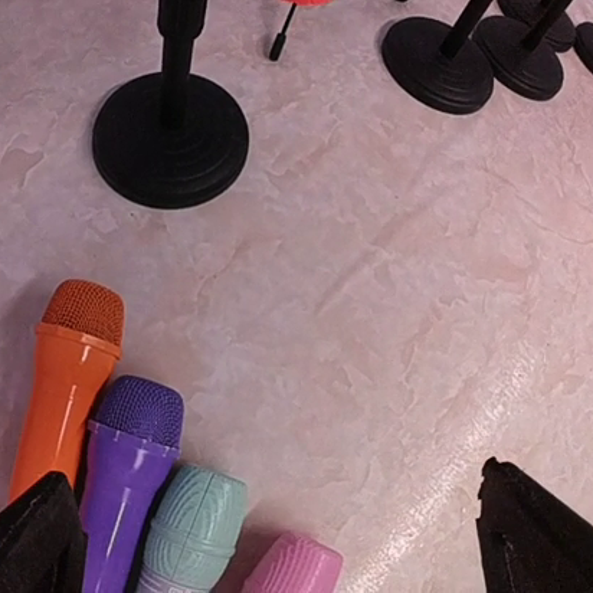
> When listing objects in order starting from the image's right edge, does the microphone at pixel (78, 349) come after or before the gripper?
after
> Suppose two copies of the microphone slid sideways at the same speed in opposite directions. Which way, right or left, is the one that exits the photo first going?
left
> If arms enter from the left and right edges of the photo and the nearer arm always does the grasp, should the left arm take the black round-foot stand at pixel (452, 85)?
no
